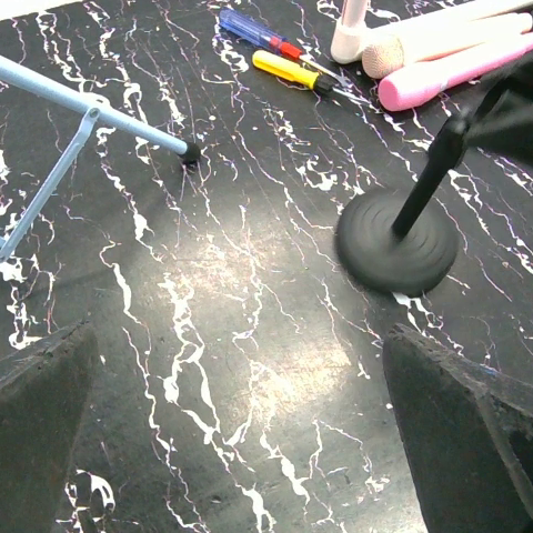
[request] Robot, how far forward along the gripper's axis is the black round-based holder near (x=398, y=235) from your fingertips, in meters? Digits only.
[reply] 0.227
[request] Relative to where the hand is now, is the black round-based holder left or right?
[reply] right
